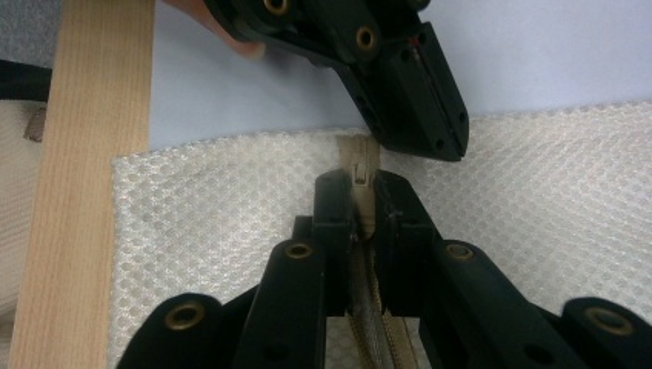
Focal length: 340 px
how far away is pixel (74,200) from the camera in this shot
Answer in inches.
=> 5.1
From the viewpoint of this shot, is pixel (618,131) under 3 in away?
=> No
Give a pixel on the beige zipper, and its distance along the optical axis in inches. Don't guess: give 'not visible' if it isn't shown.
=> (359,157), 4.1 in
